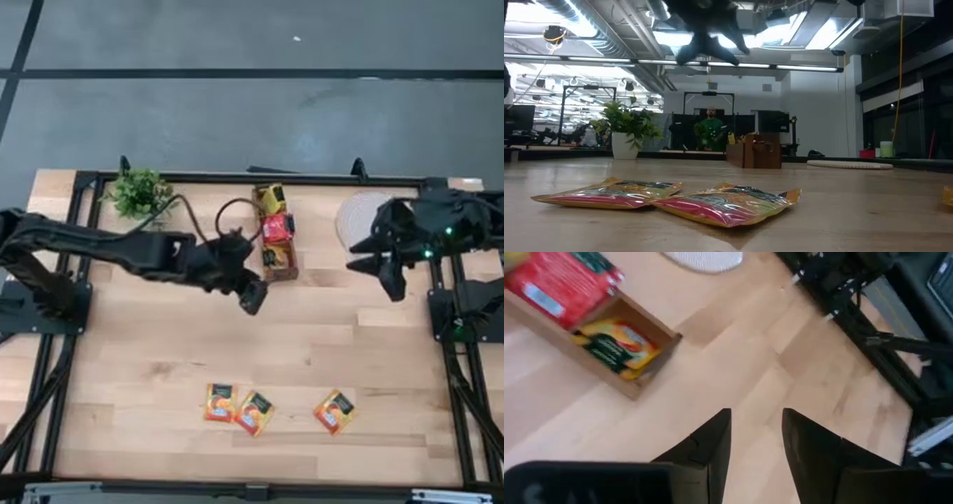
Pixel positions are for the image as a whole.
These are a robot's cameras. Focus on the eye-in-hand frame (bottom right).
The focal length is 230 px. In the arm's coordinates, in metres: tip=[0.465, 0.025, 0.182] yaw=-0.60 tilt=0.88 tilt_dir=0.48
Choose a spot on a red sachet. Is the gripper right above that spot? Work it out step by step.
Red sachet: at (564, 284)
Going straight down, the gripper lands at: (660, 451)
Offset right in the picture ≈ -0.121 m
Offset up in the picture ≈ 0.143 m
Picture right, in the arm's axes = (cos(yaw), sin(yaw)) = (cos(-0.60), sin(-0.60)) = (0.825, -0.565)
Picture up, in the arm's axes = (-sin(yaw), cos(yaw)) = (0.565, 0.825)
Move = offset right × picture right + offset up × picture up = -0.121 × (0.825, -0.565) + 0.143 × (0.565, 0.825) = (-0.019, 0.186) m
New position = tip + move = (0.465, 0.025) + (-0.019, 0.186) = (0.446, 0.211) m
Distance to move = √((-0.019)² + 0.186²) = 0.187 m
Lined up (within 0.02 m)? 0.187 ≥ 0.02, so no
